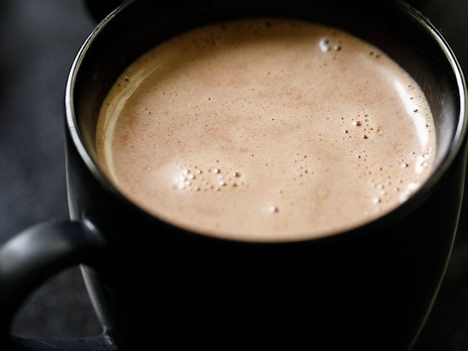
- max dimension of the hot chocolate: 7.9 cm
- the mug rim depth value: 21.7 cm
